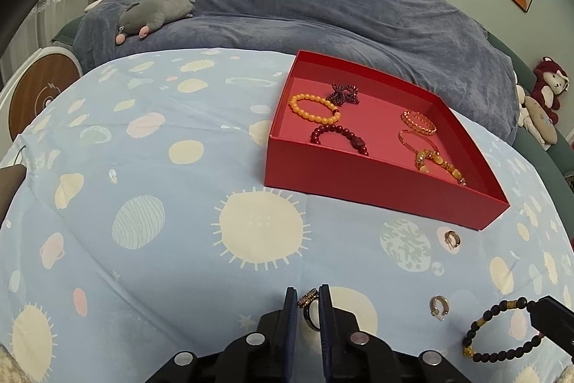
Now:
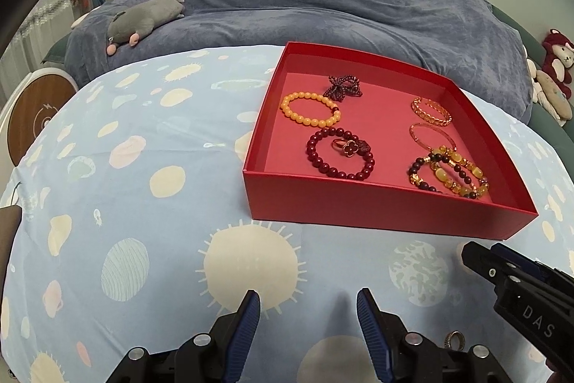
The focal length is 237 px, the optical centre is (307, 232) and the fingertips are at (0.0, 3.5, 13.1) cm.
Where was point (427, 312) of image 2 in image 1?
[414, 276]
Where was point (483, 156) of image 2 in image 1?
[463, 162]
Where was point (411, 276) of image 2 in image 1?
[399, 246]
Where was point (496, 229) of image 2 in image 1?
[471, 220]
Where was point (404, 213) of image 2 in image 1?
[394, 190]
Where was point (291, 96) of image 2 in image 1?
[298, 96]
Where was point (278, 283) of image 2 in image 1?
[286, 239]
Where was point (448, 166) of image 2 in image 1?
[431, 165]
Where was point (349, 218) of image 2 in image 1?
[348, 191]
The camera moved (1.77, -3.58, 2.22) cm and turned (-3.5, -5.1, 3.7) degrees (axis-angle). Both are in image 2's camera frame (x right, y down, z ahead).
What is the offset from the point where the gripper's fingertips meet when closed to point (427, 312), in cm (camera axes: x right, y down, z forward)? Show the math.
Match in image 1: (414, 276)
Lens distortion: too large to triangulate
Depth by eye ≈ 14.0 cm
Right of the camera ≈ 8.2 cm
Down from the camera ≈ 5.5 cm
From the fingertips = (right, down, depth) − fingertips = (8.2, 5.5, 14.0) − (0.0, 3.5, 13.1) = (8.2, 2.0, 0.9) cm
Between the fingers? no
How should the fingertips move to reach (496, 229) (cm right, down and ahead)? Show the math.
Match in image 1: (471, 220)
Lens distortion: too large to triangulate
Depth by eye ≈ 15.6 cm
Right of the camera ≈ 16.2 cm
Down from the camera ≈ -0.2 cm
From the fingertips = (right, down, depth) − fingertips = (16.2, -0.2, 15.6) − (0.0, 3.5, 13.1) = (16.2, -3.7, 2.5) cm
Between the fingers? no
